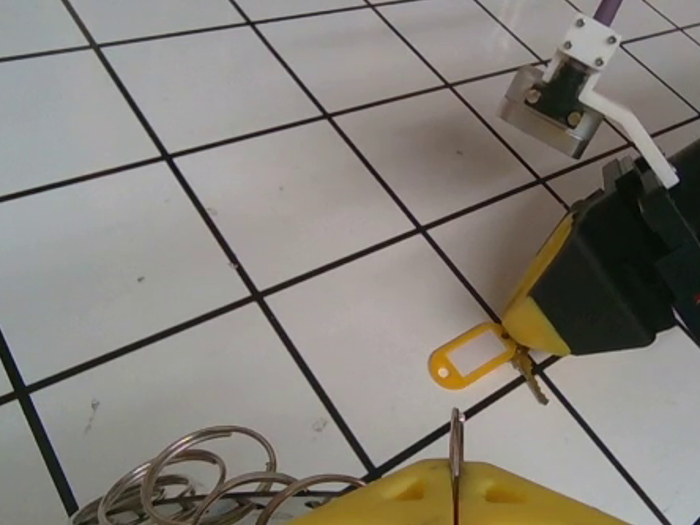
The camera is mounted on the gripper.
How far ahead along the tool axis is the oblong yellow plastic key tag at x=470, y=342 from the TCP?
19.2 cm
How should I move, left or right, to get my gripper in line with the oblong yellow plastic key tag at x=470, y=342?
Right
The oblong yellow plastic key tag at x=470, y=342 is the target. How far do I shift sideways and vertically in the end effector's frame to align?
1.2 cm right; 9.9 cm down
